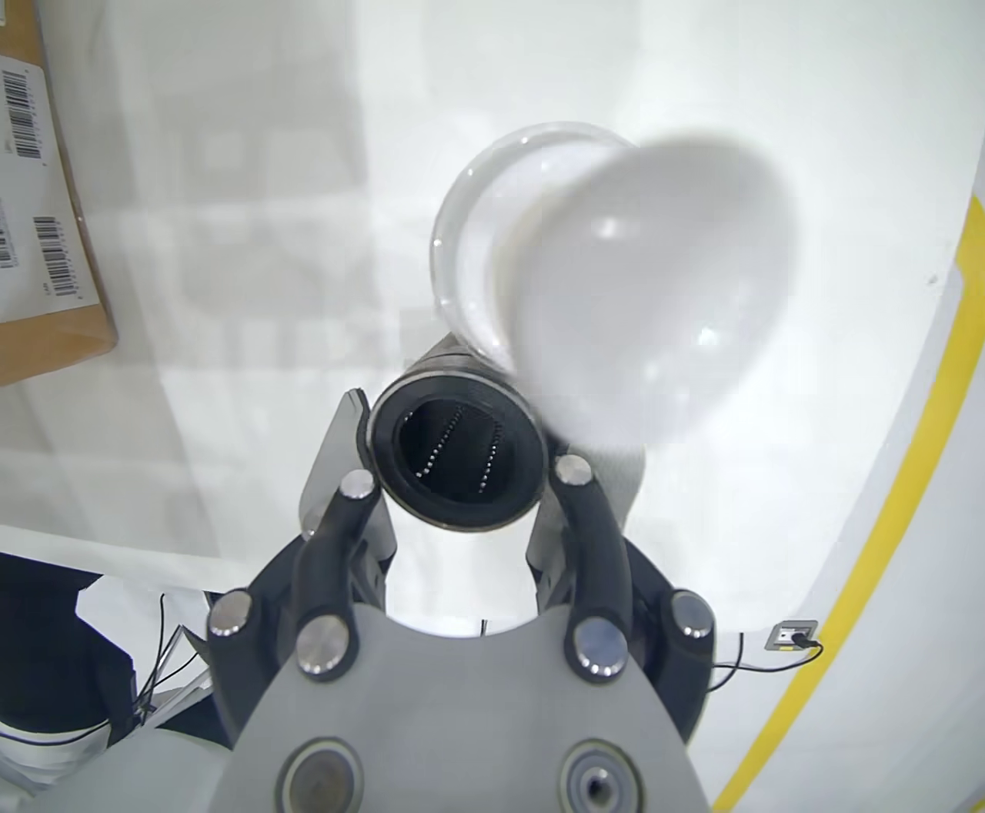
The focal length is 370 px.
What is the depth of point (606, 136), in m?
0.12
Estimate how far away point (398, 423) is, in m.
0.10
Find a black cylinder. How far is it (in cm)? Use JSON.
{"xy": [431, 493], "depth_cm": 10.5}
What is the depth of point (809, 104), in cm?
11.4
